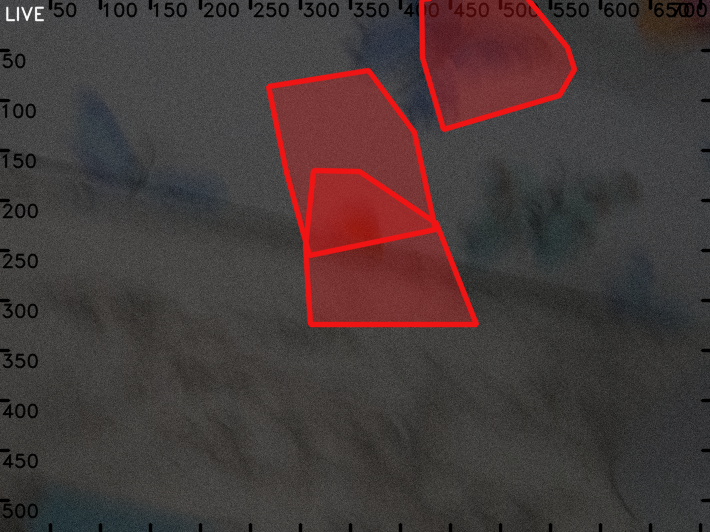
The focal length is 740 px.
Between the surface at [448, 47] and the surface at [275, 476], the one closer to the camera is the surface at [275, 476].
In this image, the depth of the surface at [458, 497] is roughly 20.2 in.
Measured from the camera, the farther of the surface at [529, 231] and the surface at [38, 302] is the surface at [529, 231].
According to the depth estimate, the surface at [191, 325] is 18.4 in from the camera.
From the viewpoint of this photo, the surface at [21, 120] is 18.5 in away.
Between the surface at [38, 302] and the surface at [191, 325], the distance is 4.0 in.
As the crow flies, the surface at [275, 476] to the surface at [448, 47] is 11.6 in.
